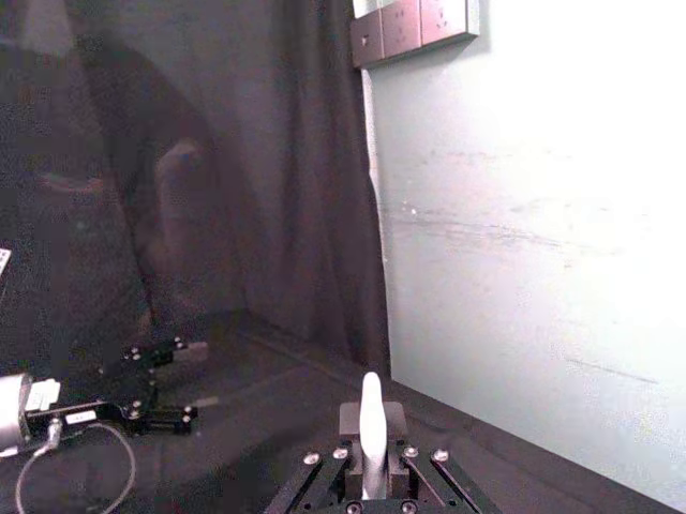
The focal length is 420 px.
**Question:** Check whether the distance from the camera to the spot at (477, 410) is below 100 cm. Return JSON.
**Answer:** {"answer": true}

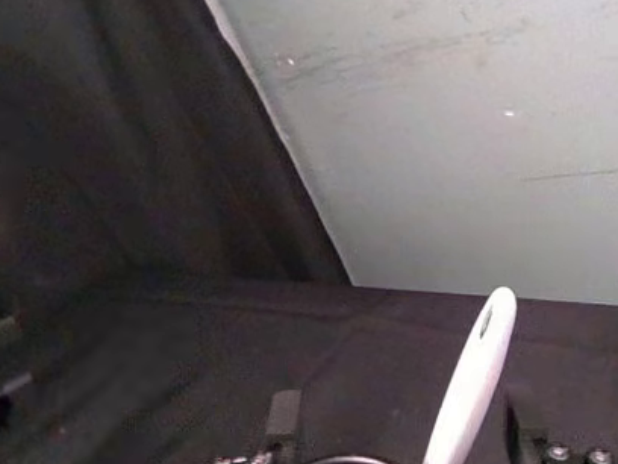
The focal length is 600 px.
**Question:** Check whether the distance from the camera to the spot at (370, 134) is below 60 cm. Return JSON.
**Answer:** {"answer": false}

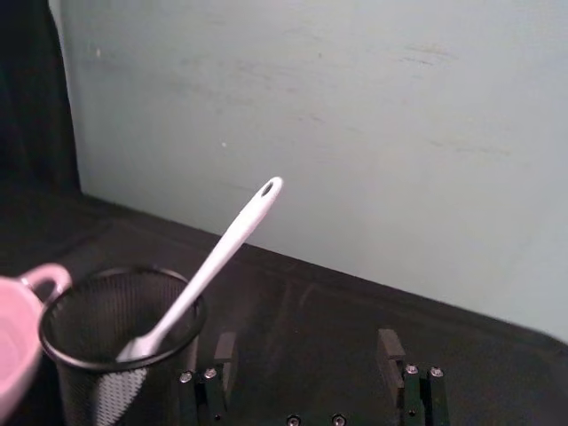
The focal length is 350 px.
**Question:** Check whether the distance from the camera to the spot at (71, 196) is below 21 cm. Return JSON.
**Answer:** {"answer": false}

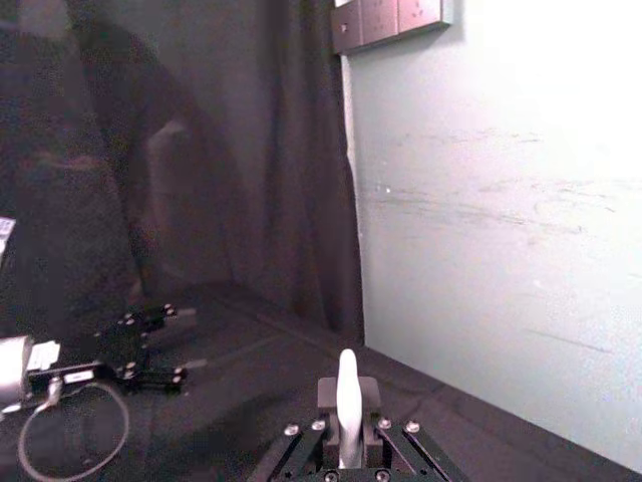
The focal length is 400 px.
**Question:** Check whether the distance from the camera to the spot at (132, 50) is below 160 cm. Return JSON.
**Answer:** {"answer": true}

